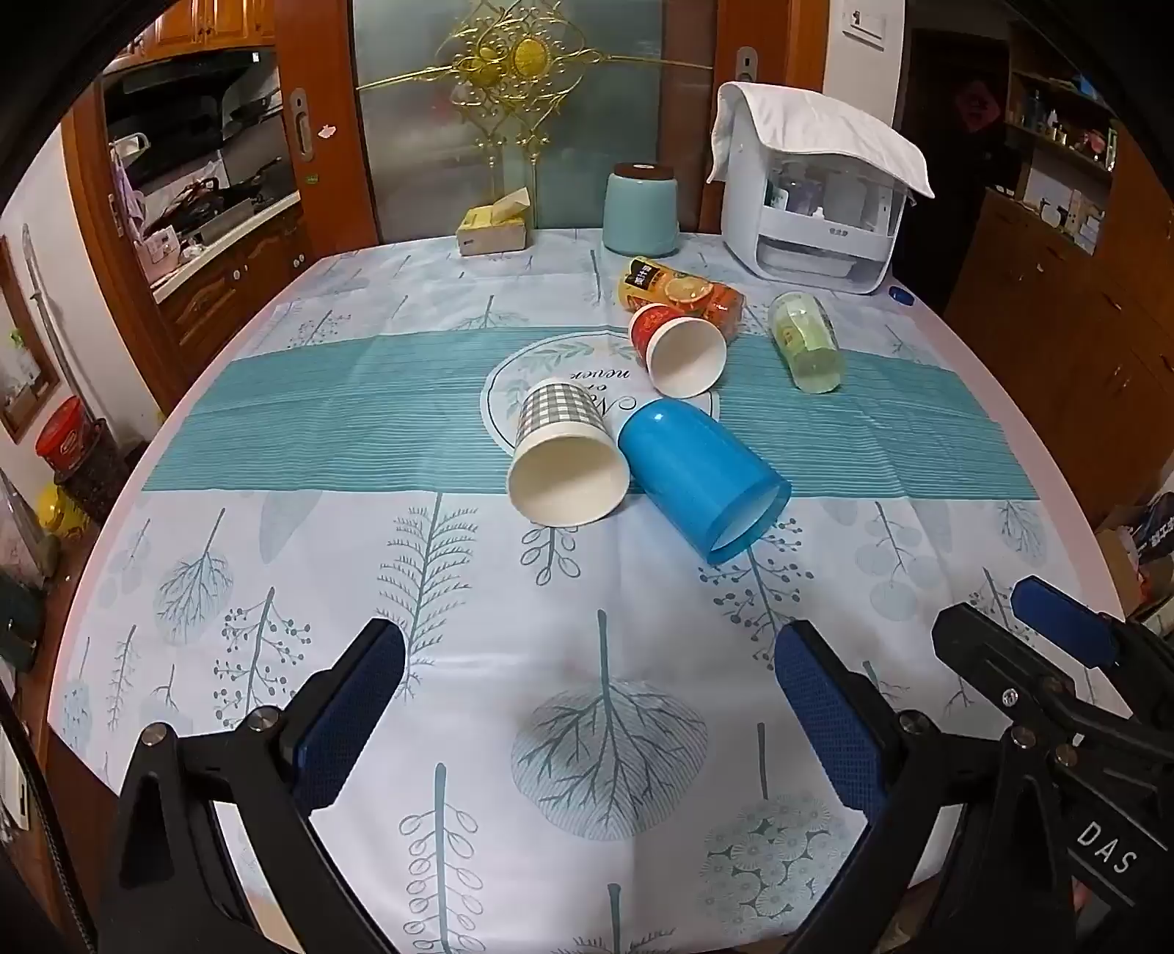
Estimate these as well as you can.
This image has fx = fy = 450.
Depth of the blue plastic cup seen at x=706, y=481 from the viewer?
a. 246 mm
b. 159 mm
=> a
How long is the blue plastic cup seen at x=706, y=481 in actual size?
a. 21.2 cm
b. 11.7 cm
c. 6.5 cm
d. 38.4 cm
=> b
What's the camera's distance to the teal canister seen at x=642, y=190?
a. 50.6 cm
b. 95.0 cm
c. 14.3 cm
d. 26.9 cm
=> a
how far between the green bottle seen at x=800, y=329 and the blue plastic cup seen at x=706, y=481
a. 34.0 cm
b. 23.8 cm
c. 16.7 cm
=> b
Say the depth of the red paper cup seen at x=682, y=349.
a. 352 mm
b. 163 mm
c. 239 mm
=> a
